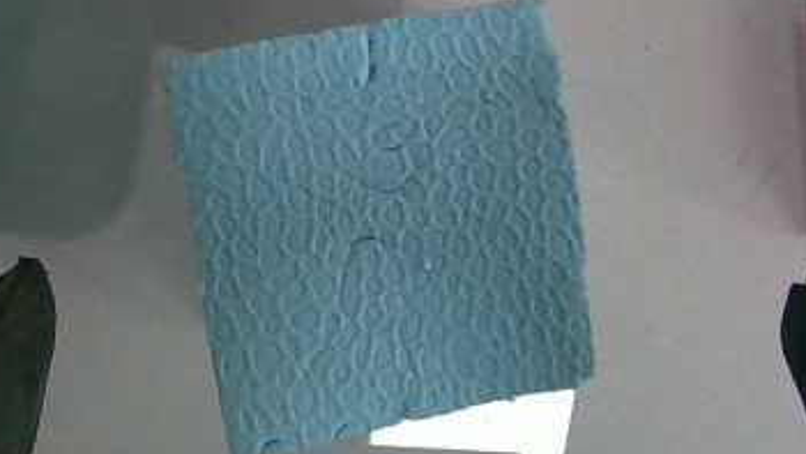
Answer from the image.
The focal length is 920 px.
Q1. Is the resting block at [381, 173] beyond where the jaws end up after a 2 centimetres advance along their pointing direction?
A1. Yes

